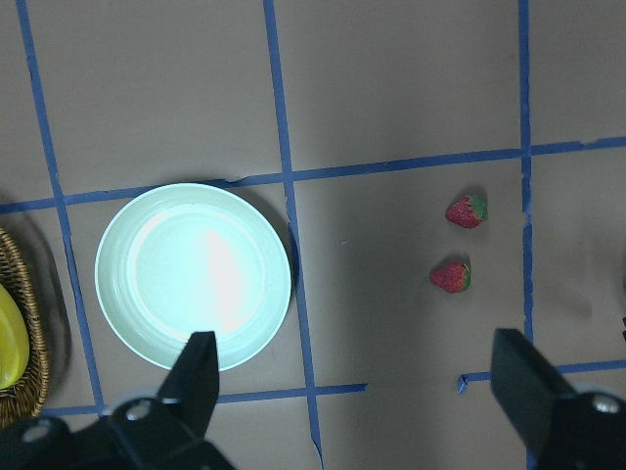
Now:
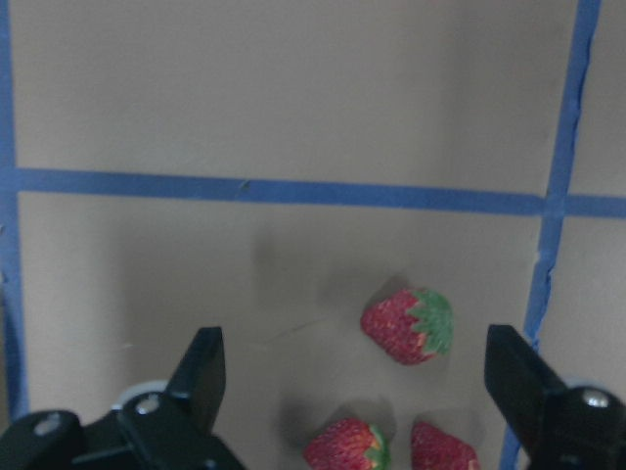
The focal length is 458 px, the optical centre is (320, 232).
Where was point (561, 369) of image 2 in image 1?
[544, 228]
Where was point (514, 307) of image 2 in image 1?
[516, 200]
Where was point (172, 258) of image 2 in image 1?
[360, 201]
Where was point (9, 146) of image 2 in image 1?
[290, 163]
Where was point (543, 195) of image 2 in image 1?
[519, 148]
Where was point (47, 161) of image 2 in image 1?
[306, 167]
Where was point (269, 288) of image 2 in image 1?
[403, 208]
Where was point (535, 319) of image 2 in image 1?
[526, 204]
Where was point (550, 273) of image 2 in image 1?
[529, 182]
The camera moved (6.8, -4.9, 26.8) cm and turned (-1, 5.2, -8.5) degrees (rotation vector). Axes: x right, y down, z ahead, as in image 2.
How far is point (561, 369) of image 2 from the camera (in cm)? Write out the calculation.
Match in image 1: (544, 228)
Lens distortion: small
Without the rotation = (544, 228) rotated by (1, -5.2, 8.5) degrees = (493, 249)
Disparity in y = 249 - 369 = -120 px
Pixels from centre = 249 - 232 = 17 px
Depth = (focal length * move down - pixels from centre * move ahead) / disparity = (458 * (-4.9) - 17 * 26.8) / (-120) = (-2244.2 - 455.6) / (-120) = -2699.8 / (-120) = 22.5 cm
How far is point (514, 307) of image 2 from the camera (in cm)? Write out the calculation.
Match in image 1: (516, 200)
Lens distortion: small
Without the rotation = (516, 200) rotated by (1, -5.2, 8.5) degrees = (472, 219)
Disparity in y = 219 - 307 = -88 px
Pixels from centre = 219 - 232 = -13 px
Depth = (focal length * move down - pixels from centre * move ahead) / disparity = (458 * (-4.9) - (-13) * 26.8) / (-88) = (-2244.2 - (-348.4)) / (-88) = -1895.8 / (-88) = 21.5 cm
